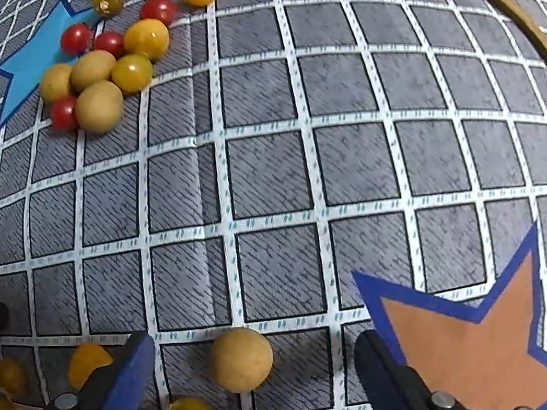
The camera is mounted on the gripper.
[request] Which way, left or right, should the round tan fruit at column 242, row 359 be dragged across the image to reach the blue star?
[reply] left
[request] To get the blue star to the round tan fruit at column 242, row 359, which way does it have to go in the frame: down or up?
[reply] down
[request] I'm curious, is the round tan fruit at column 242, row 359 narrower than 50 millimetres?
[reply] Yes.
[request] For the blue star to reach the round tan fruit at column 242, row 359, which depth direction relative to the camera is needed: farther or closer?
[reply] closer
